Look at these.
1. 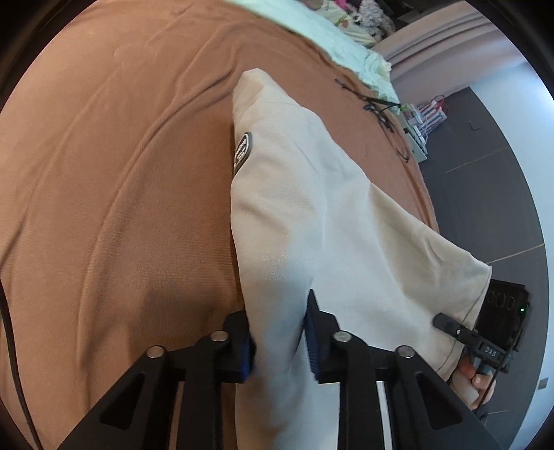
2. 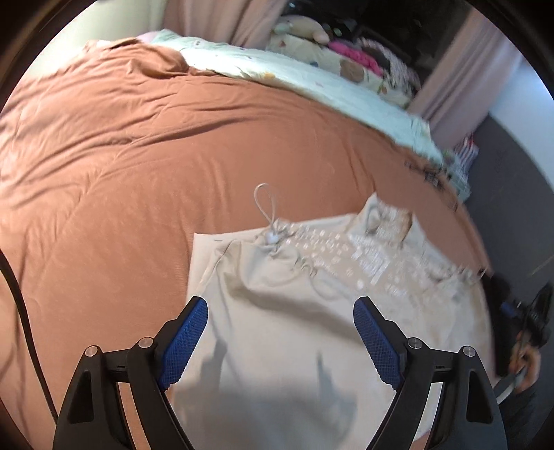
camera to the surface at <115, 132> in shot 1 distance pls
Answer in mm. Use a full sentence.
Measured from the camera, the surface at <115, 132> in shot 1 is 108mm away.
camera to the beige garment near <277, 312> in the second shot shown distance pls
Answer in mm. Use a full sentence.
The distance from the camera to the beige garment near <277, 312> in the second shot shown comes out to 214mm.
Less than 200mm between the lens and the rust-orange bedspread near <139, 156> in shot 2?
No.
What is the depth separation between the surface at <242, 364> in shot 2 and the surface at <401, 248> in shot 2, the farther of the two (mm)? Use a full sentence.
From the viewpoint, the surface at <401, 248> in shot 2 is farther than the surface at <242, 364> in shot 2 by approximately 191mm.
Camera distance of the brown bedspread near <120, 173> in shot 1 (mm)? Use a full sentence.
From the lens, the brown bedspread near <120, 173> in shot 1 is about 108mm away.
